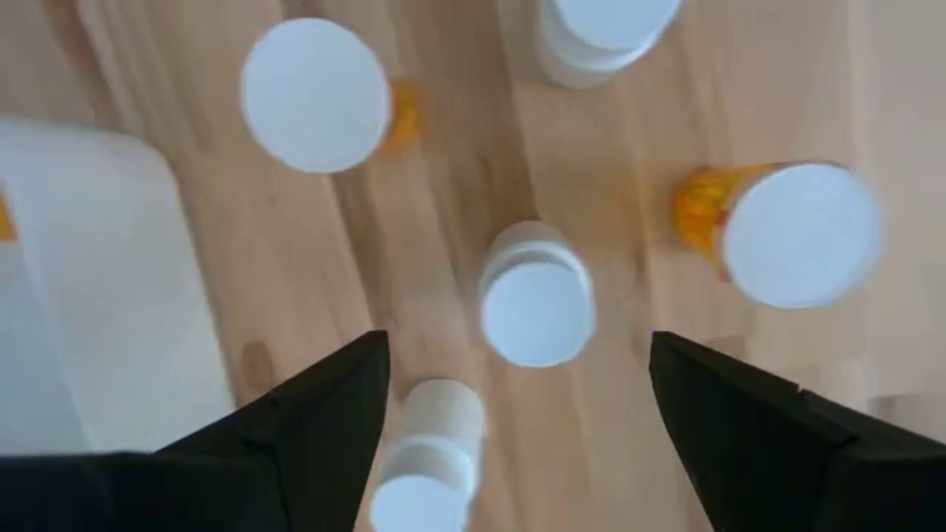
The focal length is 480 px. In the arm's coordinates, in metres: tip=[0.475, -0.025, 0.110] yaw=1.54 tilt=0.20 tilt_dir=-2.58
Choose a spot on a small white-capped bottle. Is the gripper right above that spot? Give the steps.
Small white-capped bottle: pixel (535, 303)
Spot straight below the gripper: (529, 301)
Offset right in the image ≈ 0.002 m
Offset up in the image ≈ -0.001 m
Image right, in the arm's axes = (cos(yaw), sin(yaw)) = (cos(1.54), sin(1.54)) = (0.031, 1.000)
Image up, in the arm's axes = (-sin(yaw), cos(yaw)) = (-1.000, 0.031)
Move = offset right × image right + offset up × image up = 0.002 × (0.031, 1.000) + (-0.001) × (-1.000, 0.031) = (0.001, 0.002) m
Goal = tip + move = (0.475, -0.025) + (0.001, 0.002) = (0.476, -0.023) m
Length of the move = √(0.001² + 0.002²) = 0.002 m
Lined up (within 0.02 m)? 0.002 < 0.02, so yes
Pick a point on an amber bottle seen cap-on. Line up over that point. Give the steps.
Amber bottle seen cap-on: pixel (318, 96)
Spot straight below the gripper: (529, 301)
Offset right in the image ≈ -0.066 m
Offset up in the image ≈ 0.063 m
Image right, in the arm's axes = (cos(yaw), sin(yaw)) = (cos(1.54), sin(1.54)) = (0.031, 1.000)
Image up, in the arm's axes = (-sin(yaw), cos(yaw)) = (-1.000, 0.031)
Move = offset right × image right + offset up × image up = -0.066 × (0.031, 1.000) + 0.063 × (-1.000, 0.031) = (-0.065, -0.064) m
Goal = tip + move = (0.475, -0.025) + (-0.065, -0.064) = (0.410, -0.089) m
Length of the move = √((-0.065)² + (-0.064)²) = 0.091 m
Lined up already (within 0.02 m)? 0.091 ≥ 0.02, so no
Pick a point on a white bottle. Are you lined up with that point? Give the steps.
White bottle: pixel (422, 451)
Spot straight below the gripper: (529, 301)
Offset right in the image ≈ -0.040 m
Offset up in the image ≈ -0.065 m
Image right, in the arm's axes = (cos(yaw), sin(yaw)) = (cos(1.54), sin(1.54)) = (0.031, 1.000)
Image up, in the arm's axes = (-sin(yaw), cos(yaw)) = (-1.000, 0.031)
Move = offset right × image right + offset up × image up = -0.040 × (0.031, 1.000) + (-0.065) × (-1.000, 0.031) = (0.064, -0.042) m
Goal = tip + move = (0.475, -0.025) + (0.064, -0.042) = (0.539, -0.067) m
Length of the move = √(0.064² + (-0.042)²) = 0.077 m
Lined up (within 0.02 m)? 0.077 ≥ 0.02, so no
